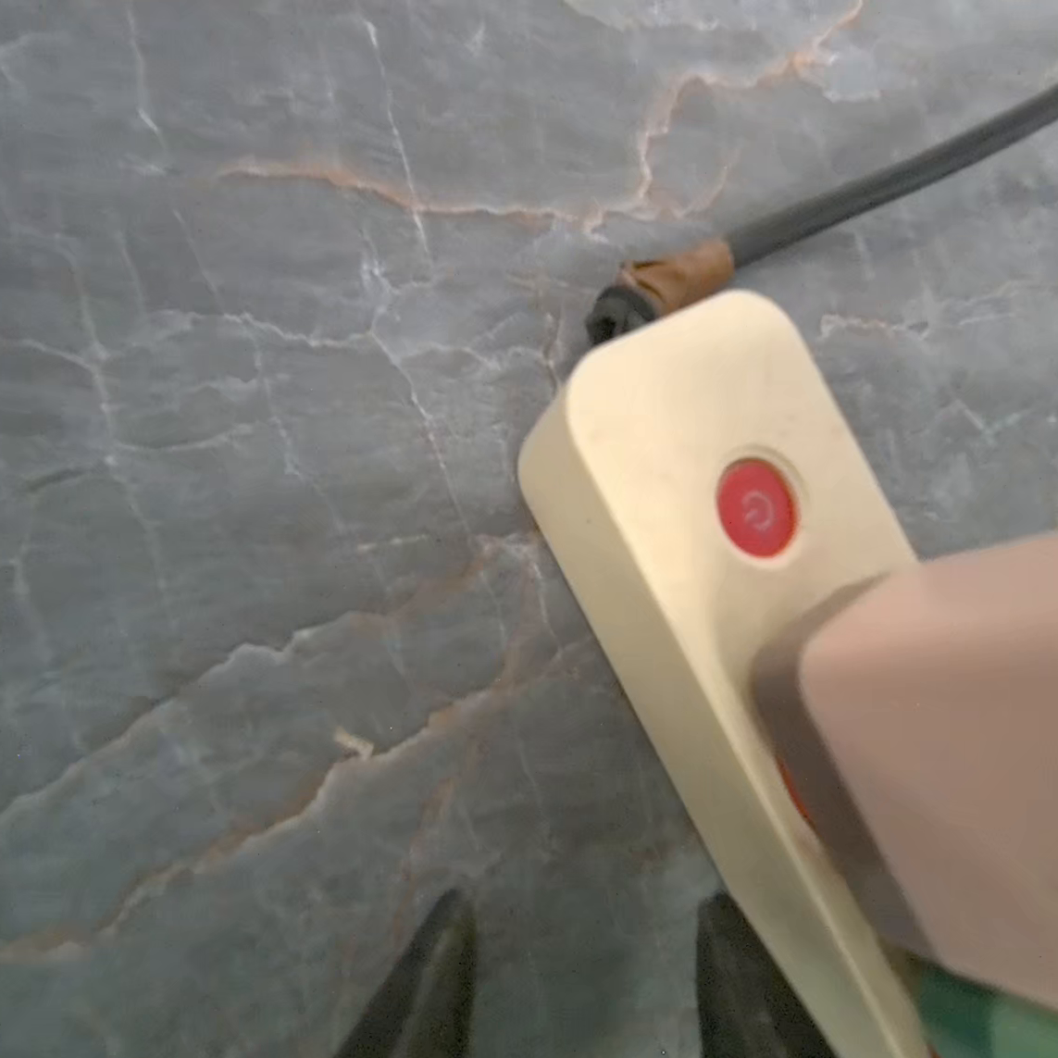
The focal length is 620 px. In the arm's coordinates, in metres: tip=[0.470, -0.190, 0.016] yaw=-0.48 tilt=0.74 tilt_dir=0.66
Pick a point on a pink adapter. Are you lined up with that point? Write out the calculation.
Pink adapter: at (1054, 770)
Where the gripper would land if lowered vertically: (566, 894)
Error right in the picture: about 0.017 m
Error up in the picture: about 0.026 m
Picture right, in the arm's axes = (cos(yaw), sin(yaw)) = (cos(-0.48), sin(-0.48)) = (0.887, -0.462)
Picture up, in the arm's axes = (-sin(yaw), cos(yaw)) = (0.462, 0.887)
Move = error right * picture right + error up * picture up = 0.017 * (0.887, -0.462) + 0.026 * (0.462, 0.887) = (0.027, 0.015) m
Goal = tip + move = (0.470, -0.190) + (0.027, 0.015) = (0.497, -0.175) m
Length of the move = sqrt(0.027^2 + 0.015^2) = 0.031 m
Lined up (within 0.02 m)? 0.031 >= 0.02, so no
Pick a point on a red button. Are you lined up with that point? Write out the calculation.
Red button: at (758, 506)
Where the gripper would land if lowered vertically: (566, 894)
Error right in the picture: about 0.020 m
Error up in the picture: about 0.057 m
Picture right, in the arm's axes = (cos(yaw), sin(yaw)) = (cos(-0.48), sin(-0.48)) = (0.887, -0.462)
Picture up, in the arm's axes = (-sin(yaw), cos(yaw)) = (0.462, 0.887)
Move = error right * picture right + error up * picture up = 0.020 * (0.887, -0.462) + 0.057 * (0.462, 0.887) = (0.044, 0.041) m
Goal = tip + move = (0.470, -0.190) + (0.044, 0.041) = (0.514, -0.149) m
Length of the move = sqrt(0.044^2 + 0.041^2) = 0.060 m
Lined up (within 0.02 m)? 0.060 >= 0.02, so no
